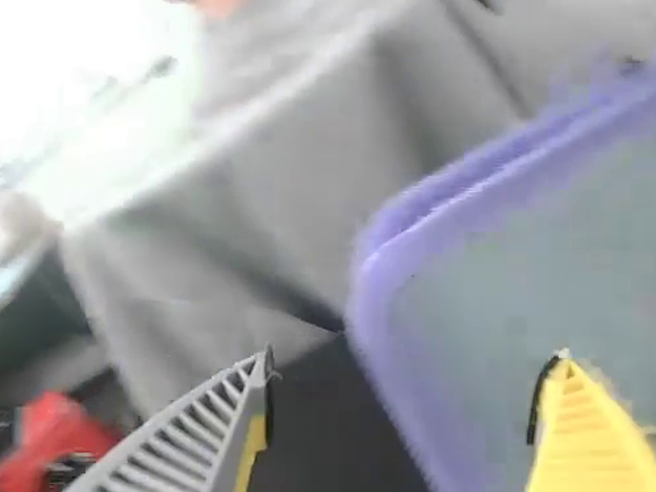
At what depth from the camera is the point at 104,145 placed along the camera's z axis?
6.614 feet

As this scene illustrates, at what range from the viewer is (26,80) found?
6.850 ft

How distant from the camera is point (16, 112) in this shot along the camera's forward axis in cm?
212.6

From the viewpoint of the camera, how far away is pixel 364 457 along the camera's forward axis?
16.31 inches

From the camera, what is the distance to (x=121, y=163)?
6.568 feet

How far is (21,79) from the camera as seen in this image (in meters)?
2.09

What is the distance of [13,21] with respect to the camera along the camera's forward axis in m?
2.00

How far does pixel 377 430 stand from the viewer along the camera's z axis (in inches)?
16.76

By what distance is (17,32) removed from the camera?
6.611 ft
